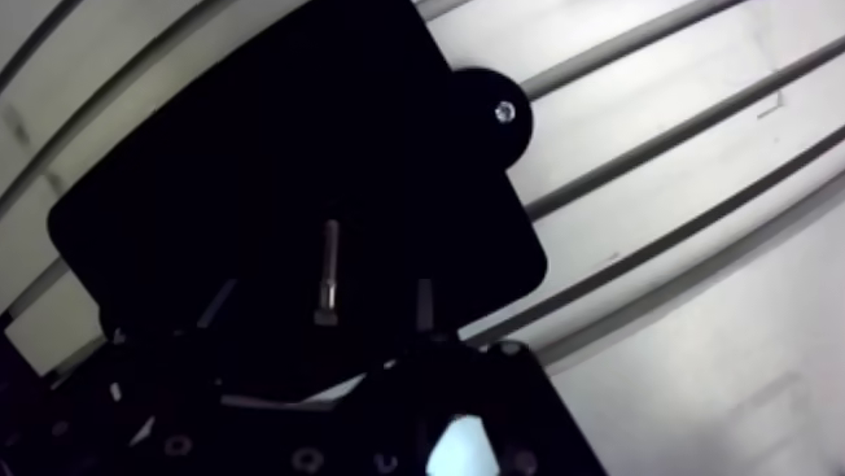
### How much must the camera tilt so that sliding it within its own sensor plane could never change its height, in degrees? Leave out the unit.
24

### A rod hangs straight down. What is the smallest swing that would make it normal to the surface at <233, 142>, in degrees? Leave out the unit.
3

